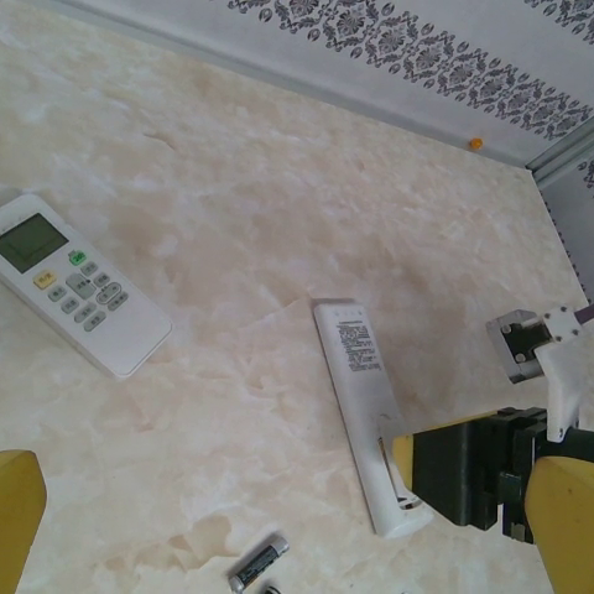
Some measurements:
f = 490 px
[request] Sliding the grey-capped battery at (258, 568) straight sideways in the image until it meets the white remote control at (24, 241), which direction would it travel: right or left?
[reply] left
[request] If the photo is trimmed a little at a time from the top, which of the white remote control or the grey-capped battery at (258, 568) gets cut off first?
[reply] the white remote control
[request] Which side of the grey-capped battery at (258, 568), left or right from the camera's view, can a gripper come in from sideways with no risk of bumping the white remote control?
[reply] right
